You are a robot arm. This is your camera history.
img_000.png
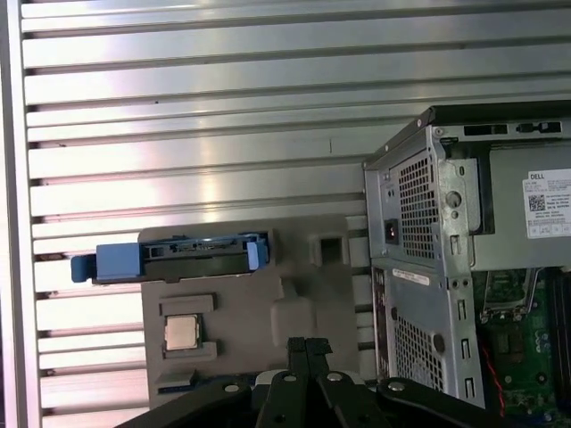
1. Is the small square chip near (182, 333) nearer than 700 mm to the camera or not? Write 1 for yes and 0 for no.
1
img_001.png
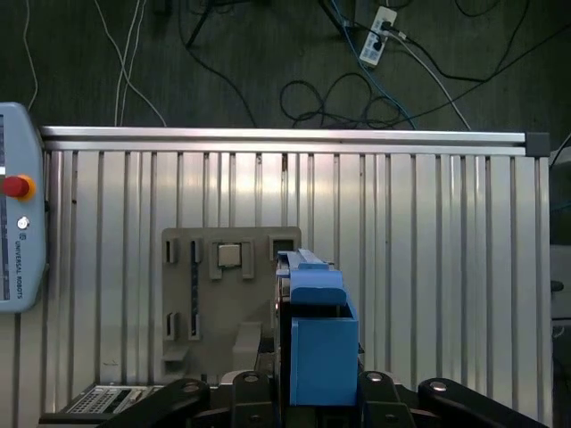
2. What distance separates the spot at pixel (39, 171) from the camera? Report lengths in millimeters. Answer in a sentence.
Relative to the camera, the spot at pixel (39, 171) sits at a depth of 498 mm.
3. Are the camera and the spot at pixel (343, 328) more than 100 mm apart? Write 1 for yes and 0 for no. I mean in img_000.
1
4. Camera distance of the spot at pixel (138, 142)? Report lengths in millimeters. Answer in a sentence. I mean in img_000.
Seen from the camera, the spot at pixel (138, 142) lies at a depth of 377 mm.
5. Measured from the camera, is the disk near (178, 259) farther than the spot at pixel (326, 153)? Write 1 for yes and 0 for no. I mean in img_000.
0
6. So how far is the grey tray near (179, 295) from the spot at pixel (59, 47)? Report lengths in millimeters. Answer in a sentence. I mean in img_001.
Going straight from the grey tray near (179, 295) to the spot at pixel (59, 47) covers 1401 mm.
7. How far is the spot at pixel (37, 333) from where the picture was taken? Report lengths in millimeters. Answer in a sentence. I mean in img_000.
Judging by eye, the spot at pixel (37, 333) is 367 mm from the camera.
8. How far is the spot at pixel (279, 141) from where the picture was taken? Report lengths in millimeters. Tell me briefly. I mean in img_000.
The spot at pixel (279, 141) sits 380 mm from the camera.
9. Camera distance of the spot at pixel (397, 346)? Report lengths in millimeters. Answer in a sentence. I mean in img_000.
Relative to the camera, the spot at pixel (397, 346) sits at a depth of 298 mm.
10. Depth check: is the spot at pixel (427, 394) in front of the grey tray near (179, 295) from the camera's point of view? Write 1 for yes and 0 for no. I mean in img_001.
1
